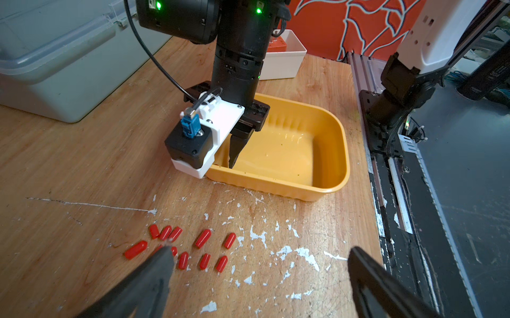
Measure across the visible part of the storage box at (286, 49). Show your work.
True size ~ 13.1 cm
Opposite edges: (274, 78), (294, 33)
Size in pixels = sqrt((294 - 274)**2 + (78 - 33)**2) = 49 px
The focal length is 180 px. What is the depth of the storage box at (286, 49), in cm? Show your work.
Distance from the camera = focal length * true size / size in pixels = 180 * 13.1 / 49 = 48.1 cm
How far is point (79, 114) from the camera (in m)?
0.32
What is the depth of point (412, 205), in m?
0.32
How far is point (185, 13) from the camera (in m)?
0.15
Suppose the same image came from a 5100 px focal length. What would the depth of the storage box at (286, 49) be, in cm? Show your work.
Distance from the camera = focal length * true size / size in pixels = 5100 * 13.1 / 49 = 1363.5 cm
